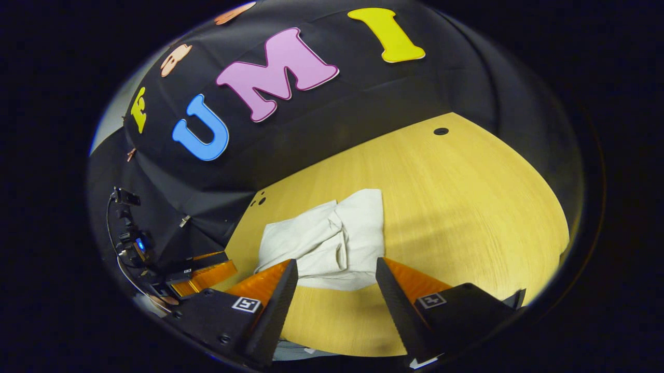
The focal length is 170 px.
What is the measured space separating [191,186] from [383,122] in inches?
44.07

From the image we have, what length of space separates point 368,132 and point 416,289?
691mm

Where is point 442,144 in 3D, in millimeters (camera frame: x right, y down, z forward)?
(358, -172, 432)

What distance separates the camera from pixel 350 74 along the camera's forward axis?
1.510ft

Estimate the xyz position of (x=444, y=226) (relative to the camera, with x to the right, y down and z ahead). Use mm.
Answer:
(238, 87, 285)

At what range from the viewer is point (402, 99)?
529mm

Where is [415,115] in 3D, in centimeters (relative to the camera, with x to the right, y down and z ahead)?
(35.9, -37.3, 58.5)

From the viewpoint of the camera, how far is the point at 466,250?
8.45 inches

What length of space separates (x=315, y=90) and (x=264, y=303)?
2.164 ft

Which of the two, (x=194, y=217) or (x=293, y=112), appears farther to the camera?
(x=194, y=217)

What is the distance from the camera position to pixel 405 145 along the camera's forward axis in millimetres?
543

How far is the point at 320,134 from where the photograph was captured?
0.654 m

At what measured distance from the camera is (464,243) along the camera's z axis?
0.749ft

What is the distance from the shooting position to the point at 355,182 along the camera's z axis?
0.555 m

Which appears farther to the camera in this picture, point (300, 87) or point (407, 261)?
point (300, 87)

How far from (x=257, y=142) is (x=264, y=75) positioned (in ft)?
1.096

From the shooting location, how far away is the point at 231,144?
2.023ft

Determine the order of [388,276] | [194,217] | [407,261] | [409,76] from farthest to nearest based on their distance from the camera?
[194,217] > [409,76] > [407,261] > [388,276]

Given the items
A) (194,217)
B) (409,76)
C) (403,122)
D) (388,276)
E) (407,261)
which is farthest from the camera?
(194,217)

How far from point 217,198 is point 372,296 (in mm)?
1018

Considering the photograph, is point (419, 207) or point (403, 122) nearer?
point (419, 207)

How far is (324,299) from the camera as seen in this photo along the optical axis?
280 millimetres

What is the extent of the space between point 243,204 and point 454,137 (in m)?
1.153
